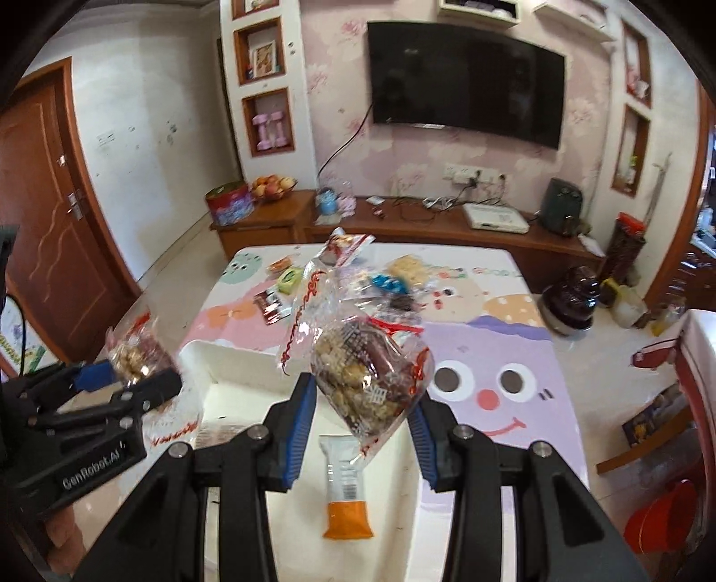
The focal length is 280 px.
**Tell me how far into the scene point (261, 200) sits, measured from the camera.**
133.3 centimetres

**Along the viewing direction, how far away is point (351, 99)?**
114.7 centimetres

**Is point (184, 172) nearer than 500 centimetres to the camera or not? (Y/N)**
Y

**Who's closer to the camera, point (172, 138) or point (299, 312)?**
Point (299, 312)

